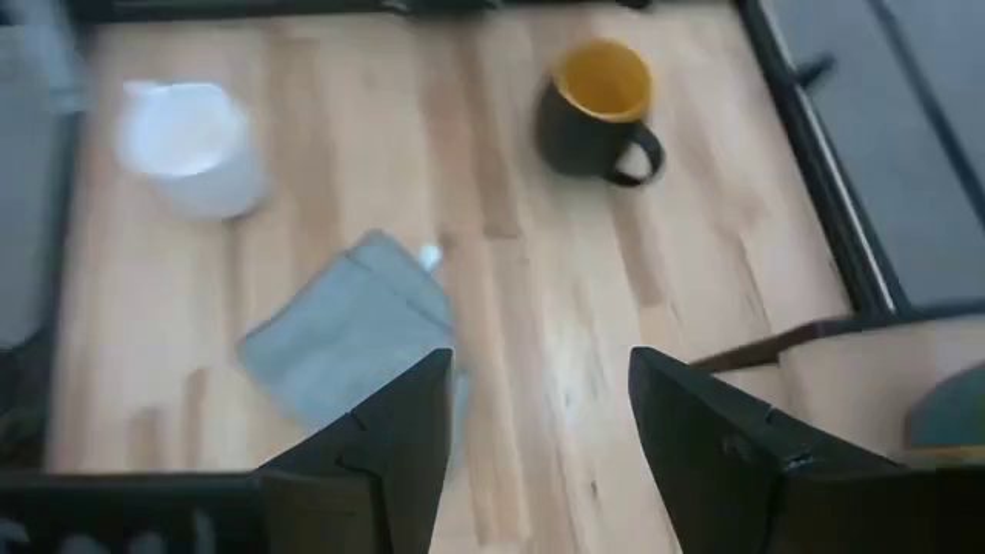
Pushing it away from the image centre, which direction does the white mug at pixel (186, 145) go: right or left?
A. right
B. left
B
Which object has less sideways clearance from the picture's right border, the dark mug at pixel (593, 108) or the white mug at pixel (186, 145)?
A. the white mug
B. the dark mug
B
